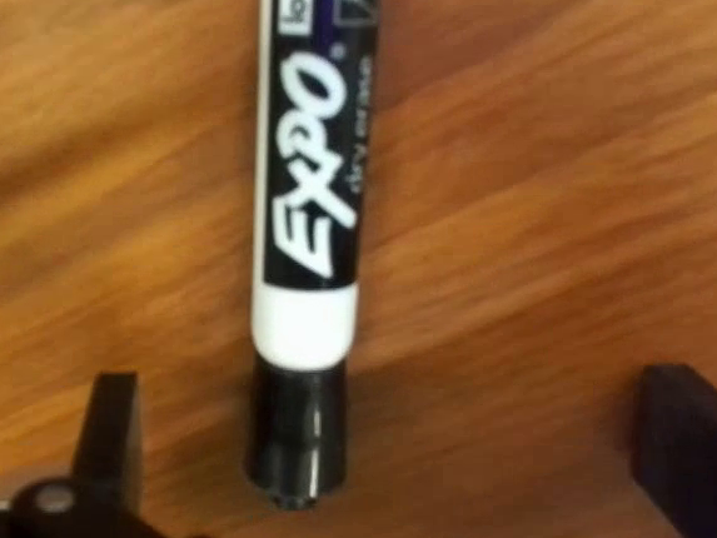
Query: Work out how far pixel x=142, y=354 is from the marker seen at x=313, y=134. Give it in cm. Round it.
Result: About 6 centimeters.
